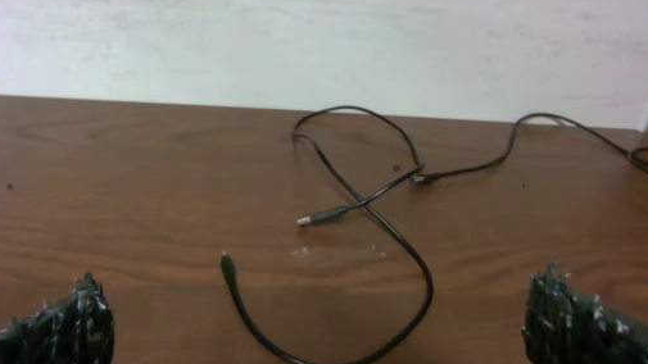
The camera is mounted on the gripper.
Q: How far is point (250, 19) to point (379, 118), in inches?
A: 8.9 inches
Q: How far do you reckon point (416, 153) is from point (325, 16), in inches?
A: 8.5 inches
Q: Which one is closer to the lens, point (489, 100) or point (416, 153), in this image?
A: point (416, 153)
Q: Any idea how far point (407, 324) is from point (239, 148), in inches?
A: 11.8 inches
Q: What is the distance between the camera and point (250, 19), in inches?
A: 21.1 inches
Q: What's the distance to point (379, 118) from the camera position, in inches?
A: 24.1 inches
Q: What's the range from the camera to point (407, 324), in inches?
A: 11.9 inches
